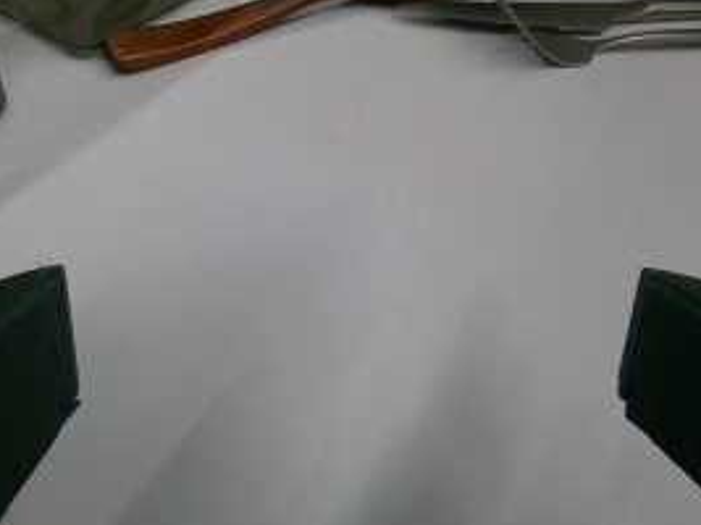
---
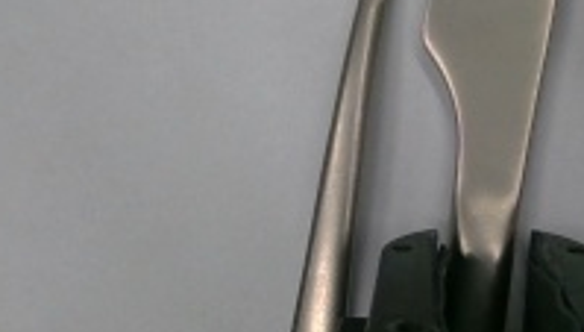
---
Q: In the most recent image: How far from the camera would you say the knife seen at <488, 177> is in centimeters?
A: It's about 10.3 cm away.
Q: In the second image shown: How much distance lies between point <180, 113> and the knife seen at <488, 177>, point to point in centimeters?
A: approx 5.5 cm
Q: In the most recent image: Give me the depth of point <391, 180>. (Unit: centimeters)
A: 10.8 cm, roughly.
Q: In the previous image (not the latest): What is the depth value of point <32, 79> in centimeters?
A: Roughly 18.7 cm.
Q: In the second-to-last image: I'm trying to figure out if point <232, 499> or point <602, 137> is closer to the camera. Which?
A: The nearer one is point <232, 499>.
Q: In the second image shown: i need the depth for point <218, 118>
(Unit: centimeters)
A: The depth is 11.8 cm.
